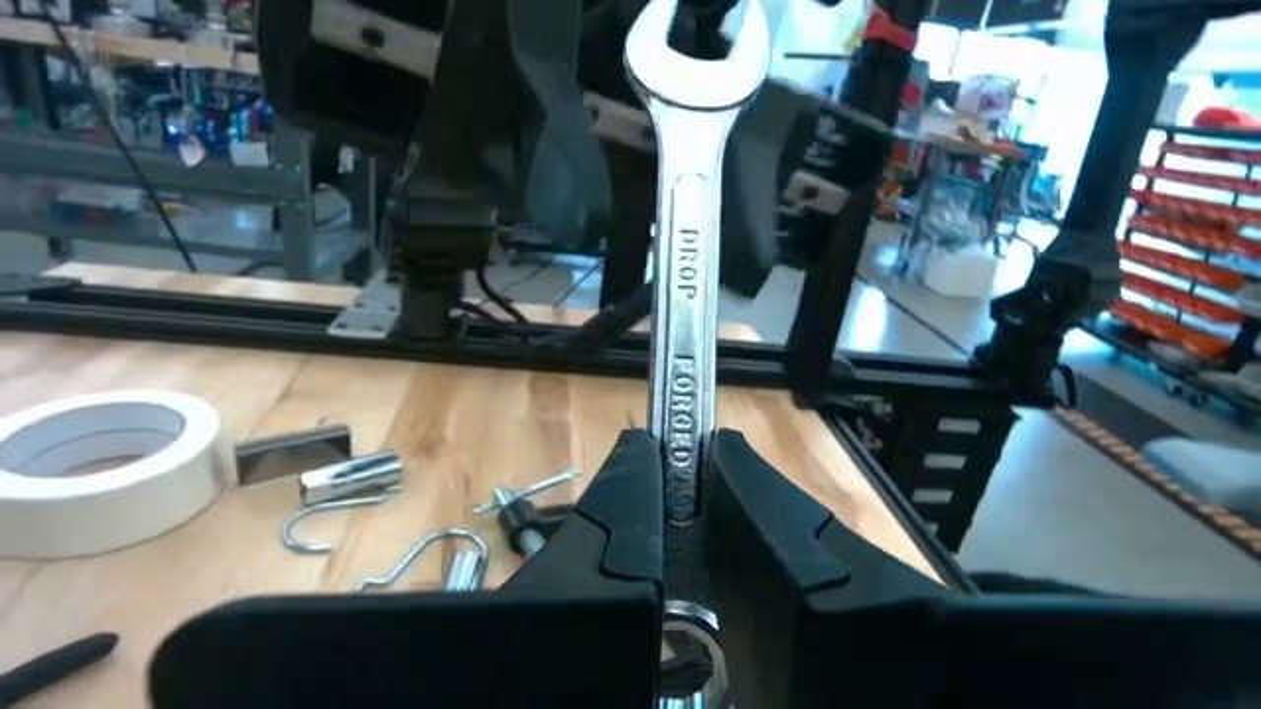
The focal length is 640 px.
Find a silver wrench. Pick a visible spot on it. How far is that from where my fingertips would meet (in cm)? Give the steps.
Where the fingertips would meet: at (694, 472), depth ≈ 11.0 cm
Silver wrench: at (680, 296), depth ≈ 10.8 cm
Ahead = object depth − fingertip depth = 10.8 − 11.0 = -0.2 cm
Right of the fingertips ≈ -0.3 cm
Down from the fingertips ≈ -3.0 cm
Distance = √(ahead² + right² + down²) = √((-0.2)² + (-0.3)² + (-3.0)²) = 3.0 cm
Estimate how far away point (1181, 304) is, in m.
3.09
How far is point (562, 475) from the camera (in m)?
0.44
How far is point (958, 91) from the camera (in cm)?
442.2
